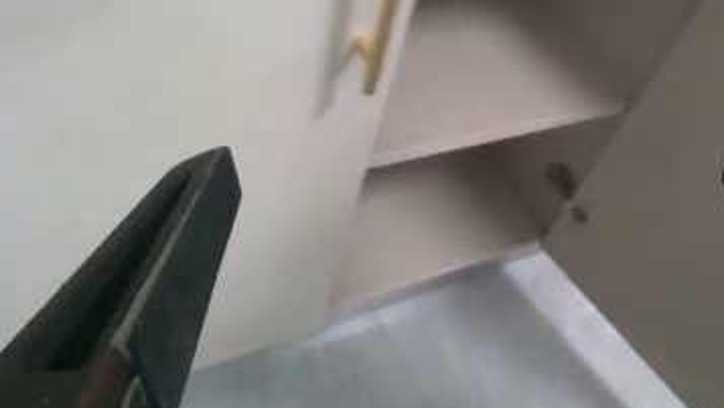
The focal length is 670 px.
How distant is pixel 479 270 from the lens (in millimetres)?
1081

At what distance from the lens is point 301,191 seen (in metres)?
0.597

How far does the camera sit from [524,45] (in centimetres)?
81.8

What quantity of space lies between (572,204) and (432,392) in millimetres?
333

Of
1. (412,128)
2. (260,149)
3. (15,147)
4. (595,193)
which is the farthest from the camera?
(595,193)

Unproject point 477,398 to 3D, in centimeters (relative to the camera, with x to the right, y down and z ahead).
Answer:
(16.9, 28.1, 94.6)

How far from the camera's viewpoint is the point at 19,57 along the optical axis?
366 millimetres

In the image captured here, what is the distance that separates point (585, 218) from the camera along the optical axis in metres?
0.888

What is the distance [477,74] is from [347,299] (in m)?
0.326

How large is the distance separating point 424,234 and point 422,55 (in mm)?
277

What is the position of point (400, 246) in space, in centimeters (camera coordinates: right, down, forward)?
(5.6, 5.8, 91.7)

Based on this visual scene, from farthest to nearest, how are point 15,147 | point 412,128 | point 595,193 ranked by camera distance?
point 595,193
point 412,128
point 15,147

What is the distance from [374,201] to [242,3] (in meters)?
0.568

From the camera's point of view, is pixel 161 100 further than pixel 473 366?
No

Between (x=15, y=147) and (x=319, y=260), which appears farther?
(x=319, y=260)

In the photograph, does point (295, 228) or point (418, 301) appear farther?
point (418, 301)

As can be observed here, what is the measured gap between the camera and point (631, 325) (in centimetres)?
89.2

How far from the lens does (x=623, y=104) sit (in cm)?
77.4

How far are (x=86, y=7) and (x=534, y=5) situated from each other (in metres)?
0.667

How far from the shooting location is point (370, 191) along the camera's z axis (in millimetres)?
958

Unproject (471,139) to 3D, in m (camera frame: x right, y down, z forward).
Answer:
(0.118, -0.069, 0.694)

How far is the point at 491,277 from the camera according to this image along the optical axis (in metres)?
1.077

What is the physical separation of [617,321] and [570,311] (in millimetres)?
156
